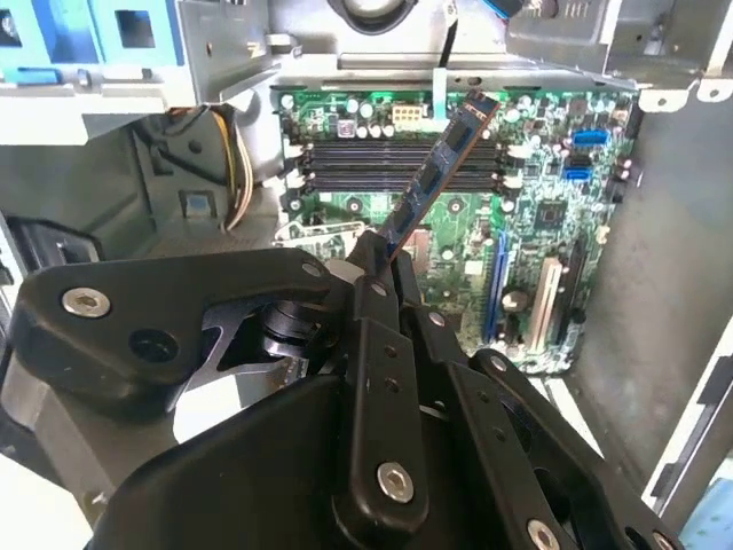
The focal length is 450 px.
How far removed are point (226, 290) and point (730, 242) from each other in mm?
262

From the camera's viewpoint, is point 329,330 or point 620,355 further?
point 620,355

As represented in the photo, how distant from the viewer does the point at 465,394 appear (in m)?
0.09

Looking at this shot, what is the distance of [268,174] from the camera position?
1.093ft

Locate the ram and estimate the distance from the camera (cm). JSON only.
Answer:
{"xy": [442, 170], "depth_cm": 14.4}

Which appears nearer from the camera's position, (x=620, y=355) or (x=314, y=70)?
(x=314, y=70)

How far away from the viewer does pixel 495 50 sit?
299 millimetres

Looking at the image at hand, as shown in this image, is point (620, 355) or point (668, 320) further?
point (620, 355)

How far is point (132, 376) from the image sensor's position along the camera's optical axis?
0.06 m

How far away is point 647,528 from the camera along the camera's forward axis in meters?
0.08

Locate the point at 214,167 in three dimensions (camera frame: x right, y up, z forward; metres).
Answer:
(-0.111, 0.078, 0.333)

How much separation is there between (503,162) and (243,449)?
285mm

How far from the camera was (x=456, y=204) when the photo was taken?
33.6cm

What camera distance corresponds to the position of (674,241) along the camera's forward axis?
27.7 cm

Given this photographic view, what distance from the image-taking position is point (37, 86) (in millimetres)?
161

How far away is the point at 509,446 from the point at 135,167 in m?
0.33

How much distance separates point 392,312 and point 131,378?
0.07m

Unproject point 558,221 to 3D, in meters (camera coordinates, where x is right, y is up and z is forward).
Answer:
(0.146, 0.040, 0.341)
